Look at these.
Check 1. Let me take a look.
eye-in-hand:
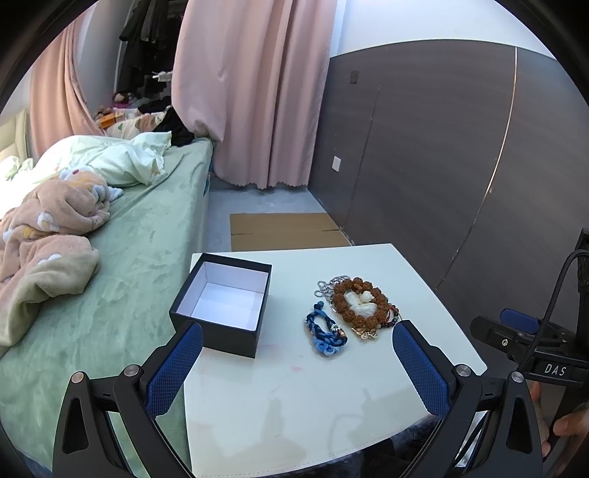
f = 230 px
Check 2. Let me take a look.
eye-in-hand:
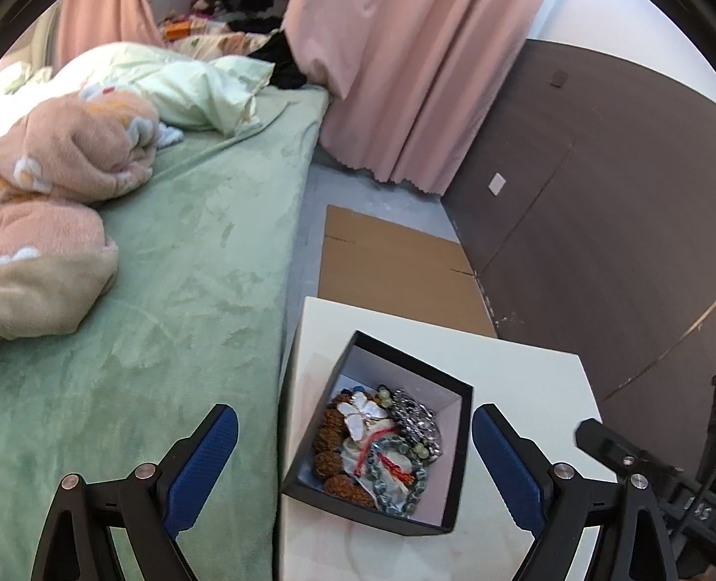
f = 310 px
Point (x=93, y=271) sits 18.5cm from the camera.
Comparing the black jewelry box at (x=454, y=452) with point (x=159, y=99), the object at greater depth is point (x=159, y=99).
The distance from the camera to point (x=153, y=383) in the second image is 18.5cm.
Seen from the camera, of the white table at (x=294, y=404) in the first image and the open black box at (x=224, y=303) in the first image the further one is the open black box.
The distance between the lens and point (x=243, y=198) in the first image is 162.2cm.
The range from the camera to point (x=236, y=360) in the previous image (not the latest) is 24.8cm.
